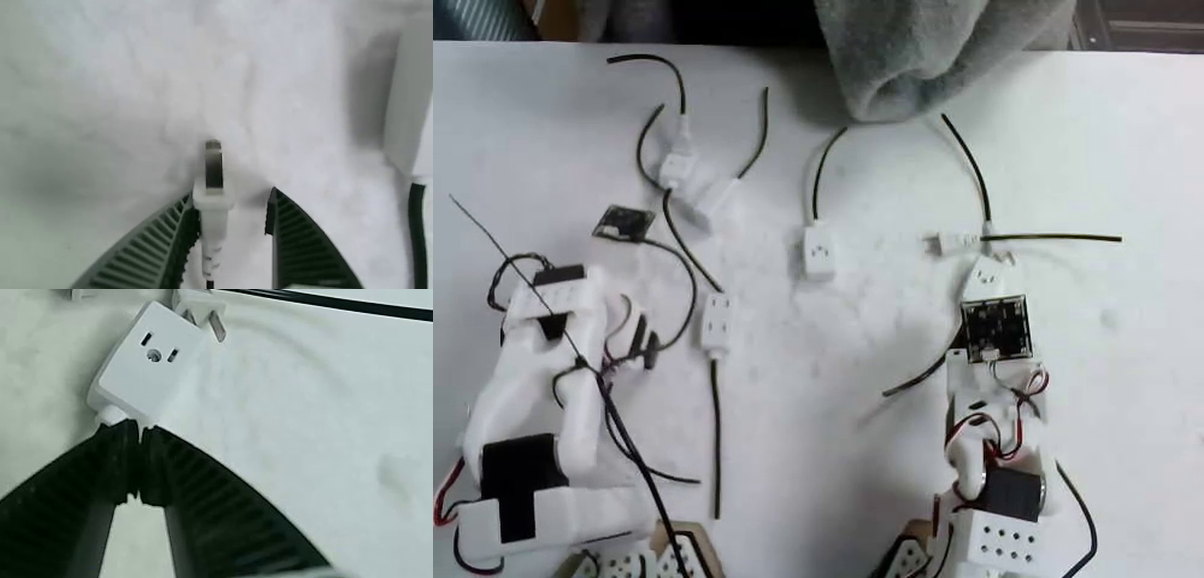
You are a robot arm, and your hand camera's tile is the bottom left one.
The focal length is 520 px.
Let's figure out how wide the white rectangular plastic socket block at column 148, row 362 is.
3.2 centimetres.
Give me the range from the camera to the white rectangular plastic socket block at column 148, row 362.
22.0 centimetres.
